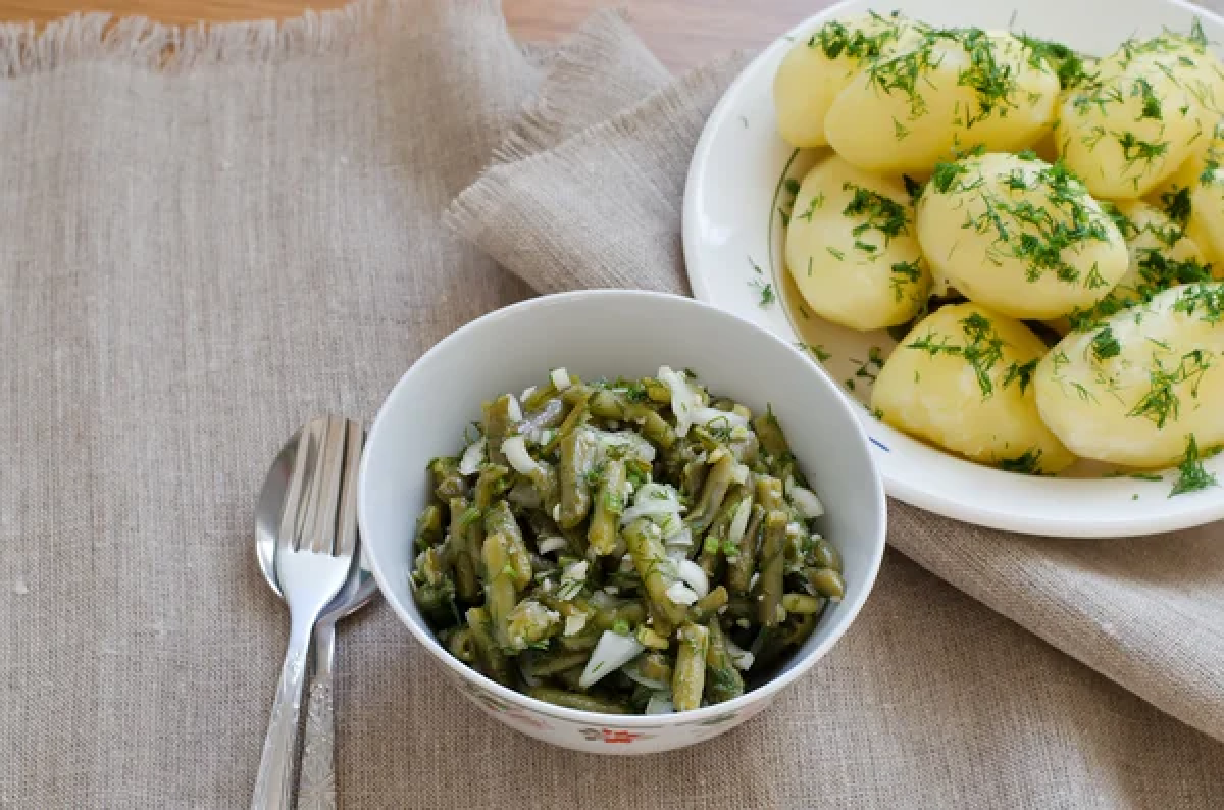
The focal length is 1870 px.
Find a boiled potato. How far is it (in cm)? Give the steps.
Location: (943, 103)
Edge pixels: (825, 129), (1055, 74)
Size in the image = √((1055 − 825)² + (129 − 74)²) = 236 px
True size ≈ 6.9 cm
Distance = focal length × true size / size in the image = 1870 × 6.9 / 236 = 54.7 cm
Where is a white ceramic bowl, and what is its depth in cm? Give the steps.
Location: (610, 356)
Edge pixels: (366, 449), (884, 498)
Size in the image = √((884 − 366)² + (498 − 449)²) = 520 px
True size ≈ 14.1 cm
Distance = focal length × true size / size in the image = 1870 × 14.1 / 520 = 50.7 cm
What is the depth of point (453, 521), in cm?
48.7
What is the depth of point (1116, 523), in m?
0.516
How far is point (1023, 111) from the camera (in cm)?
55.0
